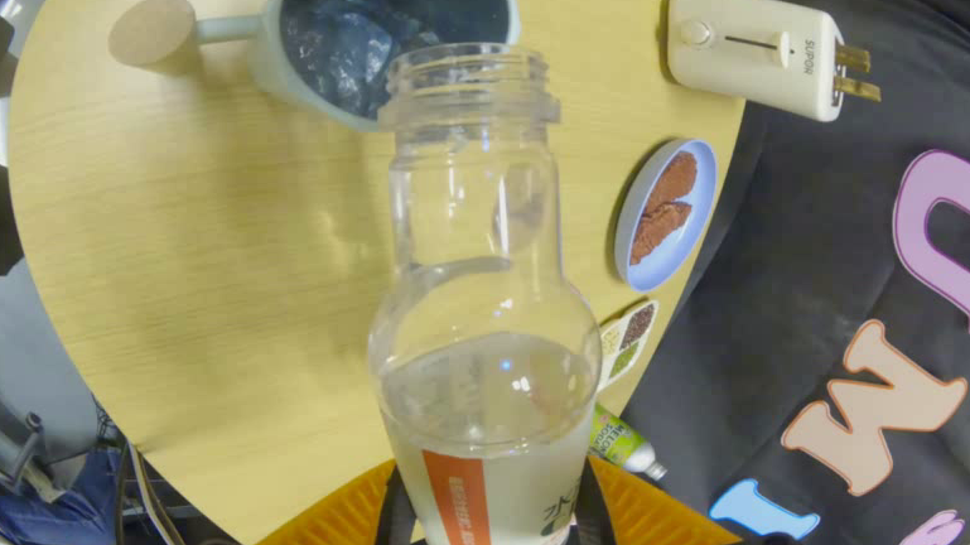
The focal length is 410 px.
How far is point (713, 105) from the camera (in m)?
0.414
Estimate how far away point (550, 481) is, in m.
0.100
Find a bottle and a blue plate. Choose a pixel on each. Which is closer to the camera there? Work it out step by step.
Bottle: pixel (486, 342), depth: about 8.7 cm
Blue plate: pixel (648, 273), depth: about 47.5 cm
Compare the depths: 8.7 < 47.5
Closer: bottle
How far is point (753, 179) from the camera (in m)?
0.675
